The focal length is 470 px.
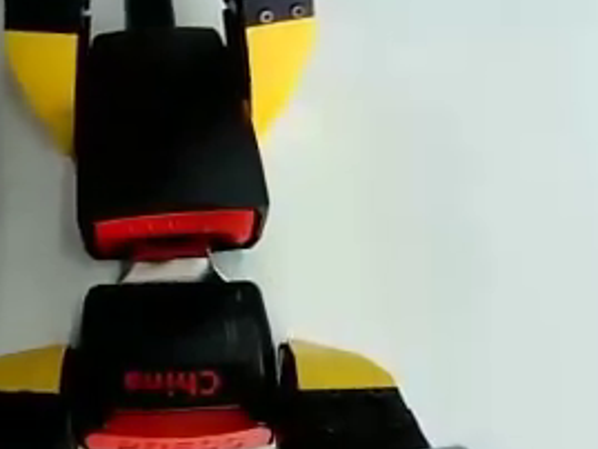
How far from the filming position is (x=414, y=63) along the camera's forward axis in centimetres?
19.9

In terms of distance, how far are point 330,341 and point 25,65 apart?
120 millimetres

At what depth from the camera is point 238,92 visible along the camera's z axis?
13.2 cm

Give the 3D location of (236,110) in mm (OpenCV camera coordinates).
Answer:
(-17, -32, 129)

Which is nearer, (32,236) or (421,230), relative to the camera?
(32,236)

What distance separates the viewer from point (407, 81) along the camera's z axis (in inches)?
7.61

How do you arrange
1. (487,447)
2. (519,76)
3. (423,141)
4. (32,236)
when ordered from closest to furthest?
(32,236) → (487,447) → (423,141) → (519,76)

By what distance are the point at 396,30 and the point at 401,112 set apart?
47 millimetres

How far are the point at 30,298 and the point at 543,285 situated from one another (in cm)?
19.1

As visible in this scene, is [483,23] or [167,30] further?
[483,23]

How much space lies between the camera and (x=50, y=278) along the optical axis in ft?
0.41

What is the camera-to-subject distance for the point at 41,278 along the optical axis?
123 mm

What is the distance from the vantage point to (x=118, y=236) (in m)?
0.11

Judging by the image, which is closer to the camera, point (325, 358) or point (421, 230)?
point (325, 358)

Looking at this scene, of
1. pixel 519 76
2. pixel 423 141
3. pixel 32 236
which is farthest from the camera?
pixel 519 76

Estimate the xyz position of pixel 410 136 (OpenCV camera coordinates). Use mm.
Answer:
(45, -33, 182)

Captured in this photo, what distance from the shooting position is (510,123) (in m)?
0.20

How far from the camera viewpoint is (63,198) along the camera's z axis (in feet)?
0.44

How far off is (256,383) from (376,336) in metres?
0.05

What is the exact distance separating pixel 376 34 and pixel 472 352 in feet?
0.45

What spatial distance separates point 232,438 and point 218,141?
7.7cm

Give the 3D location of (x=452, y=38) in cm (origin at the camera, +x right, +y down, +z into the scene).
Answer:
(8.1, -8.6, 21.4)

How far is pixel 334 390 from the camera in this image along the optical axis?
9.4cm
